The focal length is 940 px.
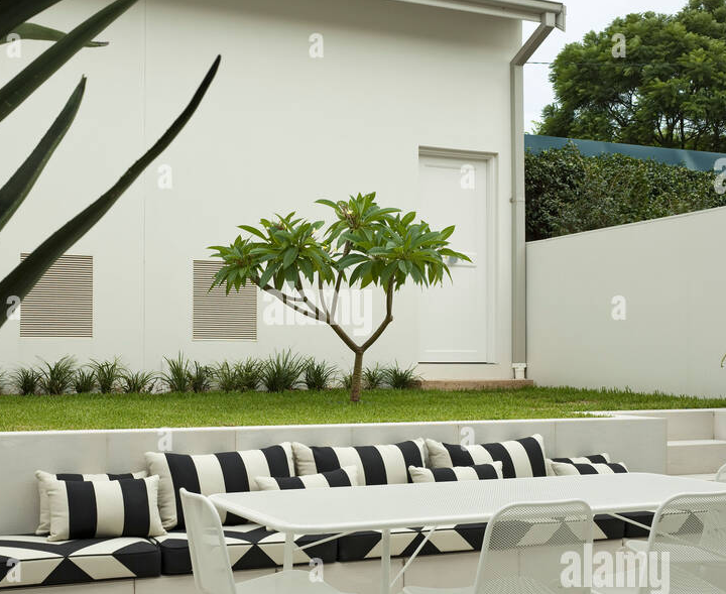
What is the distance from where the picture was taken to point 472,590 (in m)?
3.19

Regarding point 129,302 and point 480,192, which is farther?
point 480,192

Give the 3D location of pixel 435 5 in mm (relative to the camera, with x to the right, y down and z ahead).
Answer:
(694, -2835, 9432)

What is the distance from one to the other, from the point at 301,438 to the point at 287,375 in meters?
3.31

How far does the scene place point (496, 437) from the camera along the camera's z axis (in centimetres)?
553

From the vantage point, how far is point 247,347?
8540 millimetres

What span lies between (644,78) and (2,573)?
22.7 m

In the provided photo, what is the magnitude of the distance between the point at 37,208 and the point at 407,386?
12.2 feet

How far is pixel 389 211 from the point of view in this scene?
5920 millimetres

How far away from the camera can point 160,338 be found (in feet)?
26.9

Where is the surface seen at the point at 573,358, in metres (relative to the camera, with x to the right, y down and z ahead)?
(2.01, 0.60, 9.12)

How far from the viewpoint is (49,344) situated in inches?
307

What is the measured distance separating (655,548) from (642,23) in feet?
76.3

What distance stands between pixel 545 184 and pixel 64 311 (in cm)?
576

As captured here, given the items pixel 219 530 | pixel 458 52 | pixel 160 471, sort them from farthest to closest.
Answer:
pixel 458 52, pixel 160 471, pixel 219 530

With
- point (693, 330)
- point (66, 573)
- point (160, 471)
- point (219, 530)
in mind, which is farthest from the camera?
point (693, 330)

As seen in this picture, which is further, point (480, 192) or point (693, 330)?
point (480, 192)

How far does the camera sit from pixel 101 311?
800 cm

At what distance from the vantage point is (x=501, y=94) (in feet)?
32.5

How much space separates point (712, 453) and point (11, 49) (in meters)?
6.31

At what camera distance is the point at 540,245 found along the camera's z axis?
967 centimetres

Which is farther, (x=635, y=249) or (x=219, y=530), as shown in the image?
(x=635, y=249)

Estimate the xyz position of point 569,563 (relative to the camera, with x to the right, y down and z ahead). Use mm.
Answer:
(686, 889, 3122)
